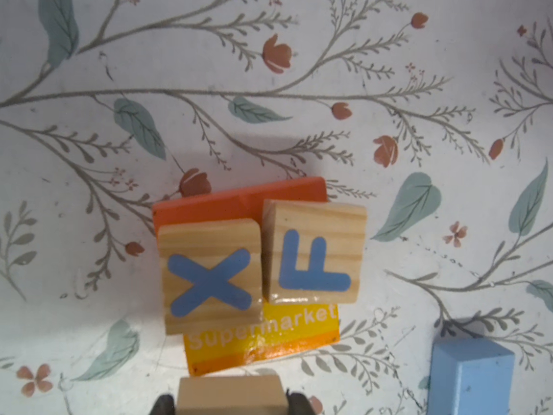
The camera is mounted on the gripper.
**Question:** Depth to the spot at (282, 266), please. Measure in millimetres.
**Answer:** 100mm.

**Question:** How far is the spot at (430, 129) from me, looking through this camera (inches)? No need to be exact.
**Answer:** 6in.

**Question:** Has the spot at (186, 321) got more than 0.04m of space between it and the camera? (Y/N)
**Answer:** Y.

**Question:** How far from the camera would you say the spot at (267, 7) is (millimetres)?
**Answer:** 121mm.

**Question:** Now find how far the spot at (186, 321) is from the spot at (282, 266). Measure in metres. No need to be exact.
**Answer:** 0.03m.

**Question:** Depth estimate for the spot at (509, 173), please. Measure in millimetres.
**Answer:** 161mm.

